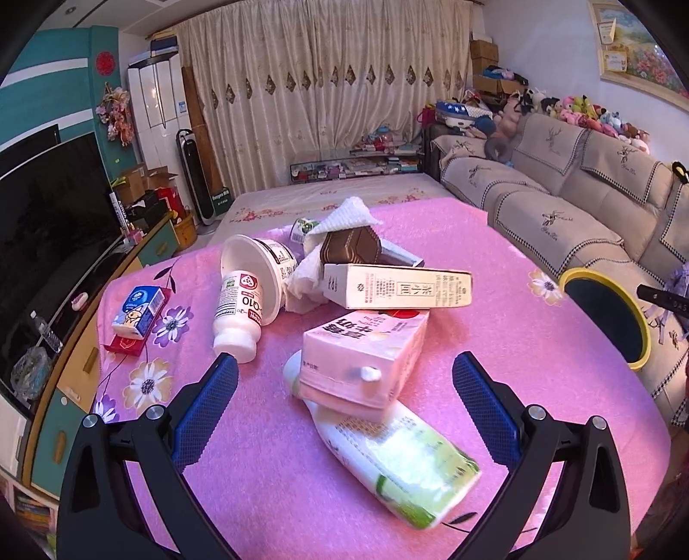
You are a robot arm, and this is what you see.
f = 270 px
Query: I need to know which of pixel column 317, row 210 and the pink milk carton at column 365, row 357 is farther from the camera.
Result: pixel column 317, row 210
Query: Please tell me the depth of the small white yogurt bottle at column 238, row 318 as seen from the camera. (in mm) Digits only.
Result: 214
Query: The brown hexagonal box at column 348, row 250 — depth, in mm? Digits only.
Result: 249
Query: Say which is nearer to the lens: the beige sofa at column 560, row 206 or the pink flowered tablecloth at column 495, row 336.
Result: pink flowered tablecloth
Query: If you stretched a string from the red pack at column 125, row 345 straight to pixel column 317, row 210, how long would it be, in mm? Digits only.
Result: 1616
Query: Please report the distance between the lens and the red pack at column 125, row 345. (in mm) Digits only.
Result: 238
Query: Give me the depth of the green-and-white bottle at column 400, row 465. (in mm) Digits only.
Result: 108
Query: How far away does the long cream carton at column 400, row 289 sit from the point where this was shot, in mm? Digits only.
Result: 190
